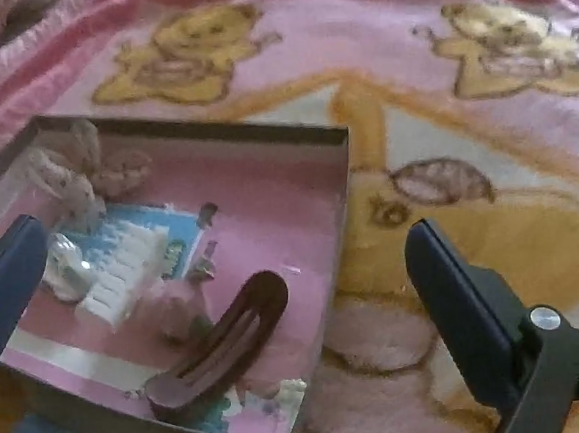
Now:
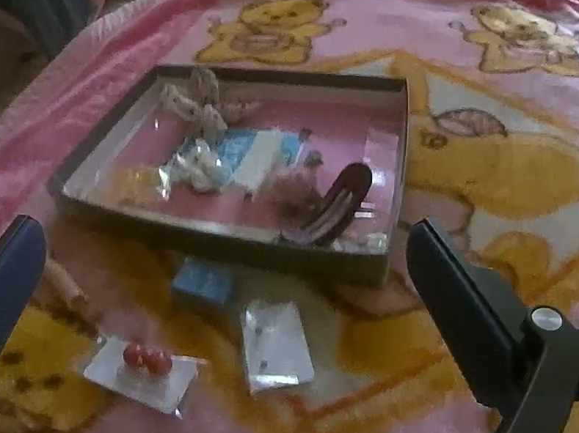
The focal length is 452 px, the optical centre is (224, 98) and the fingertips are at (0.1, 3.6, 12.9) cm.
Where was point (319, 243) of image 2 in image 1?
[203, 399]
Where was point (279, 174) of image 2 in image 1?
[151, 295]
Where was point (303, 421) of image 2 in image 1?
out of view
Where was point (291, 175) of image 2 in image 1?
[165, 299]
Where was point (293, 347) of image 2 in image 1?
out of view
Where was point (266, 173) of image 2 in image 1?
[142, 285]
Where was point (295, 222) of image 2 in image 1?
[177, 357]
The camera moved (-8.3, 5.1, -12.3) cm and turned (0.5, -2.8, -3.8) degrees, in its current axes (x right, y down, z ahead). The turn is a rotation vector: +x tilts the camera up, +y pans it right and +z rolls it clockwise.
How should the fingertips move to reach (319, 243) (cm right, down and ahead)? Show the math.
Match in image 1: (203, 399)
Lens distortion: too large to triangulate
Estimated depth ≈ 32.4 cm
Right of the camera ≈ 7.2 cm
Down from the camera ≈ 11.0 cm
From the fingertips = (right, down, depth) − fingertips = (7.2, 11.0, 32.4) − (0.1, 3.6, 12.9) = (7.1, 7.4, 19.5) cm
Would the fingertips close on that exact spot? no
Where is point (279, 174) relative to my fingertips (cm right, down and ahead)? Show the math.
Match in image 1: (151, 295)
Lens distortion: too large to triangulate
Estimated depth ≈ 36.2 cm
Right of the camera = (x − centre x) × depth / focal length = (279 − 224) × 36.2 / 452 = 4.4 cm
Down from the camera = (y − centre y) × depth / focal length = (174 − 98) × 36.2 / 452 = 6.1 cm
From the fingertips = (right, down, depth) − fingertips = (4.4, 6.1, 36.2) − (0.1, 3.6, 12.9) = (4.3, 2.5, 23.3) cm
Would the fingertips close on that exact spot? no
